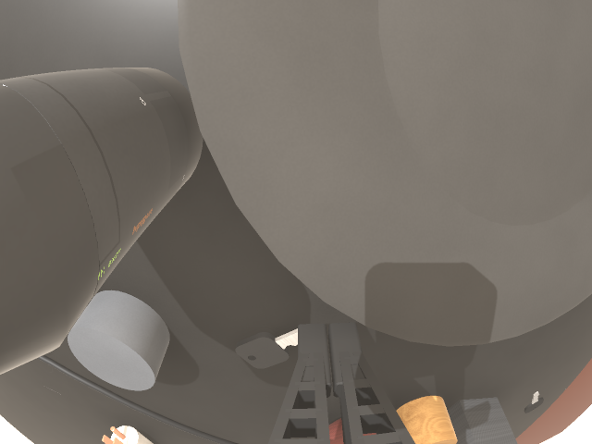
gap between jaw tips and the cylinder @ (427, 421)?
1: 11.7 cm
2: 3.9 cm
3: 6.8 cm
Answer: 1
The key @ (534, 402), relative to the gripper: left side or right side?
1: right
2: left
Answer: 1
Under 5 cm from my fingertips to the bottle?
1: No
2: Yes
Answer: 1
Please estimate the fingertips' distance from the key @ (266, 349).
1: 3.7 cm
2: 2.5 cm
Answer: 1
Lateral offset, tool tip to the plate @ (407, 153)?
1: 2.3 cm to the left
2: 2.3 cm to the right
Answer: 2
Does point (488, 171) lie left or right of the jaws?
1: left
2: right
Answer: 2
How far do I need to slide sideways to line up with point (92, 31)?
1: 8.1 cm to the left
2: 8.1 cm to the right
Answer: 1
